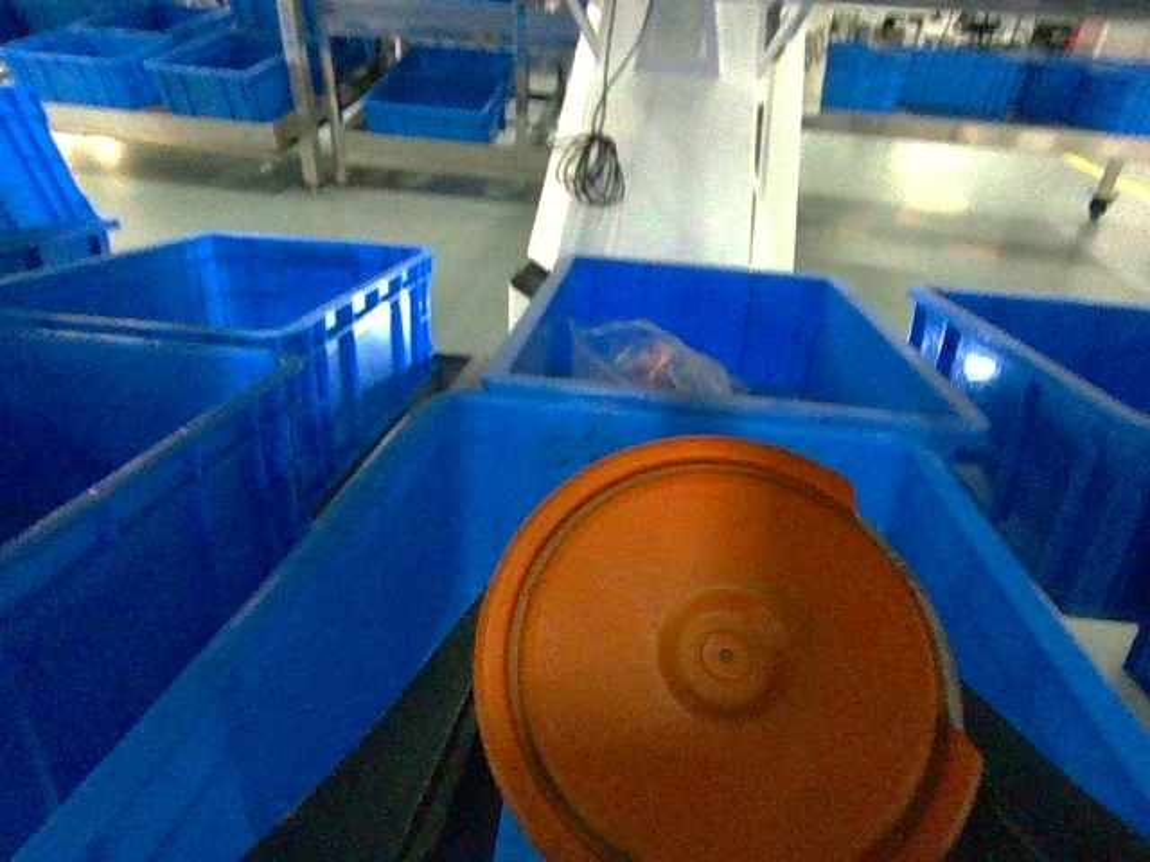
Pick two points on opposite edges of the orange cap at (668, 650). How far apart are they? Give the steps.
True size ≈ 4.3 cm
Opposite edges: (477, 650), (946, 650)
Size in pixels = 946 - 477 = 469 px
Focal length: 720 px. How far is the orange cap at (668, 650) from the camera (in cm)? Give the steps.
Distance from the camera = focal length · true size / size in pixels = 720 · 4.3 / 469 = 6.6 cm
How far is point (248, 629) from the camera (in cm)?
26.4
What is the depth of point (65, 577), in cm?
32.2
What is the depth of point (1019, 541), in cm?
63.3
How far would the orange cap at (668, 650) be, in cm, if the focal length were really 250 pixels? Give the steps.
Distance from the camera = focal length · true size / size in pixels = 250 · 4.3 / 469 = 2.3 cm
